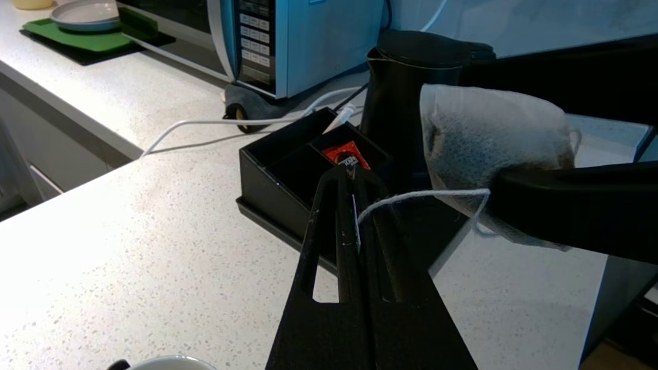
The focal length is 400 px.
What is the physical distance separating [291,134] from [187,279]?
0.211 meters

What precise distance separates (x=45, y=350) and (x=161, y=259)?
13.3 centimetres

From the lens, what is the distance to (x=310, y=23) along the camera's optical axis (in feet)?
2.222

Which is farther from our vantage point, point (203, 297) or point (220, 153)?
point (220, 153)

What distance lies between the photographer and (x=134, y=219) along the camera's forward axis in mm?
481

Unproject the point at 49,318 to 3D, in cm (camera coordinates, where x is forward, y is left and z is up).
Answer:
(36.7, 27.1, -13.0)

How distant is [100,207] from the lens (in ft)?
1.623

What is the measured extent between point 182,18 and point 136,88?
16.1 centimetres

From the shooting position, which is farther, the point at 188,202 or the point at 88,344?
the point at 188,202

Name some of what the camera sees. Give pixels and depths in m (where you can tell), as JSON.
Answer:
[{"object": "microwave", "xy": [297, 30], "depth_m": 0.658}, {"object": "pale tea bag", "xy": [487, 136]}, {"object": "black kettle", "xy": [407, 90], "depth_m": 0.485}, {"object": "red packet", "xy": [346, 153], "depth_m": 0.535}, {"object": "black compartment box", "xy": [284, 159], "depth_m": 0.467}]

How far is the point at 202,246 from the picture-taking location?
45.6cm

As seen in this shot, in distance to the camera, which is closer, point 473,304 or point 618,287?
point 473,304

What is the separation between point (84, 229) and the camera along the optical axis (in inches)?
18.19

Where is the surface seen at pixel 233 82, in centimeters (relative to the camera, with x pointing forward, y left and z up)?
(73.5, 17.7, 18.9)

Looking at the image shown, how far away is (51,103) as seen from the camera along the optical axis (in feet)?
2.493

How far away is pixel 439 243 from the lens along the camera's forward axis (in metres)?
0.486

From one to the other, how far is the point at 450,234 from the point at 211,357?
12.31 inches

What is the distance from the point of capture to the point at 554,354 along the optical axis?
38.9 centimetres
